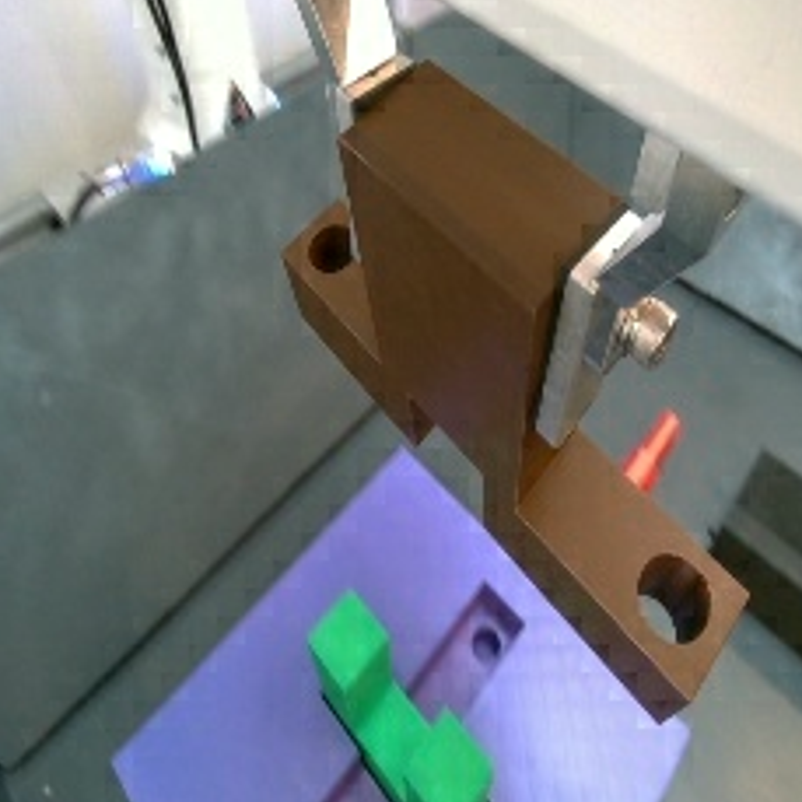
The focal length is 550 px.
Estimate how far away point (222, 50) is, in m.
0.523
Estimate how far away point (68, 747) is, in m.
0.358
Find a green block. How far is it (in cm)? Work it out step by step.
Location: (348, 649)
Edge pixels: (318, 628), (382, 692)
Apparent size = √((382 - 318)² + (692 - 628)²) = 91 px
Real size ≈ 4.7 cm
Distance from the camera = focal length · real size / apparent size = 550 · 4.7 / 91 = 28.4 cm
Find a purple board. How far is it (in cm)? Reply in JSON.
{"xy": [246, 768], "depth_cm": 29.9}
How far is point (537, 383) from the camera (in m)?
0.132
